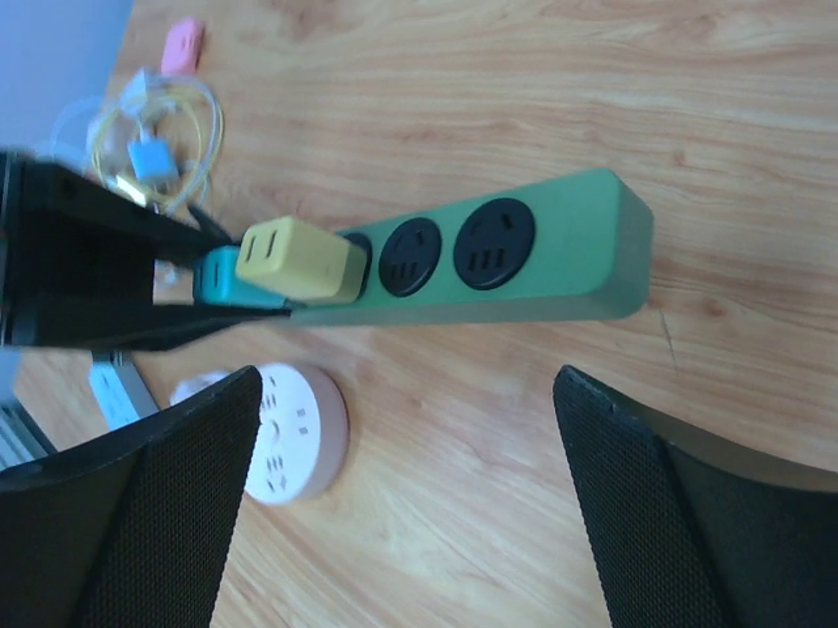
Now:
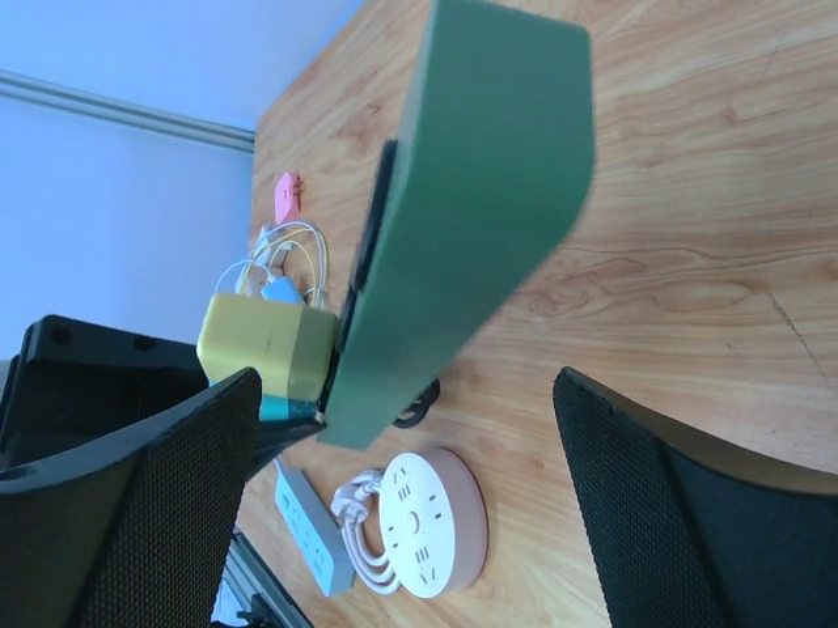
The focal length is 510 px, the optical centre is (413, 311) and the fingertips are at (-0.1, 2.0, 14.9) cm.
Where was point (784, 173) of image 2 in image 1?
[704, 221]
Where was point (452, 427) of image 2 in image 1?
[331, 350]
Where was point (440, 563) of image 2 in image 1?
[294, 474]
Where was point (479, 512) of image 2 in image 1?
[343, 433]
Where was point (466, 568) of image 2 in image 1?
[318, 482]
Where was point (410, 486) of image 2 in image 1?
[277, 396]
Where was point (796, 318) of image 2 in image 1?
[675, 337]
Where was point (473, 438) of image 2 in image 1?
[352, 366]
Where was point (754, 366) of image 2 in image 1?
[629, 364]
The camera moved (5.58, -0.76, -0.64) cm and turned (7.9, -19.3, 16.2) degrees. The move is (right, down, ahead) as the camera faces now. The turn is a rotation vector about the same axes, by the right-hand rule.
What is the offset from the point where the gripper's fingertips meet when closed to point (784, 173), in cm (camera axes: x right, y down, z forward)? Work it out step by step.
In image 1: (704, 221)
Lens distortion: small
With the camera's turn undone = (704, 221) rotated by (-7.9, 19.3, -16.2) degrees = (939, 150)
Shift in x = 939 - 784 = 155 px
Pixels from centre = 939 - 413 = 526 px
Depth = (focal length * move right - pixels from centre * move ahead) / shift = (510 * 5.58 - 526 * (-0.64)) / 155 = (2845.8 - (-336.64)) / 155 = 3182.44 / 155 = 20.5 cm
Right of the camera ≈ 15.2 cm
Down from the camera ≈ -5.7 cm
From the fingertips = (right, down, depth) - fingertips = (15.2, -5.7, 20.5) - (-0.1, 2.0, 14.9) = (15.3, -7.7, 5.6) cm
If I closed now, would that point be between the fingertips? no
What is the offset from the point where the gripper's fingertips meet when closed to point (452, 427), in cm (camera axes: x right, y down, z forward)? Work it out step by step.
In image 1: (331, 350)
Lens distortion: small
With the camera's turn undone = (331, 350) rotated by (-7.9, 19.3, -16.2) degrees = (527, 420)
Shift in x = 527 - 452 = 75 px
Pixels from centre = 527 - 413 = 114 px
Depth = (focal length * move right - pixels from centre * move ahead) / shift = (510 * 5.58 - 114 * (-0.64)) / 75 = (2845.8 - (-72.96)) / 75 = 2918.76 / 75 = 38.9 cm
Right of the camera = (x - centre x) * depth / focal length = (452 - 413) * 38.9 / 510 = 3.0 cm
Down from the camera = (y - centre y) * depth / focal length = (427 - 311) * 38.9 / 510 = 8.8 cm
From the fingertips = (right, down, depth) - fingertips = (3.0, 8.8, 38.9) - (-0.1, 2.0, 14.9) = (3.1, 6.8, 24.0) cm
If I closed now, would that point be between the fingertips? no
